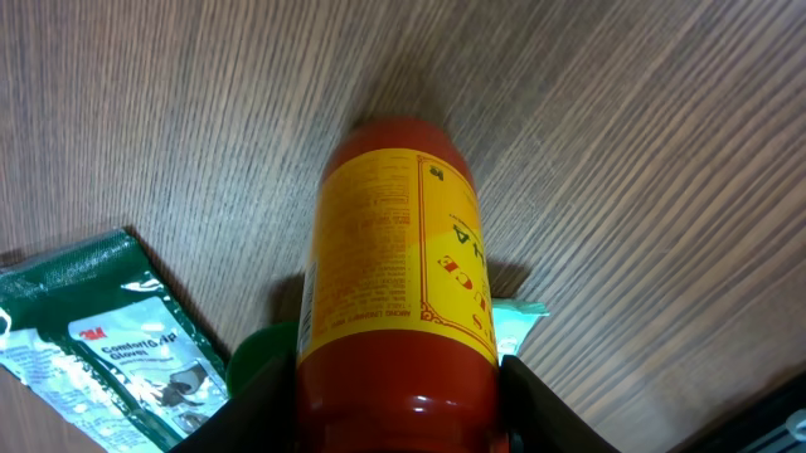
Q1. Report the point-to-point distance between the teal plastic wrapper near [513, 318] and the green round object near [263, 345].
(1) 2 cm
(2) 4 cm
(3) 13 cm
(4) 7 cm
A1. 3

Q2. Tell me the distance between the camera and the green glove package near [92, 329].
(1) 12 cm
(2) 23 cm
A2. 2

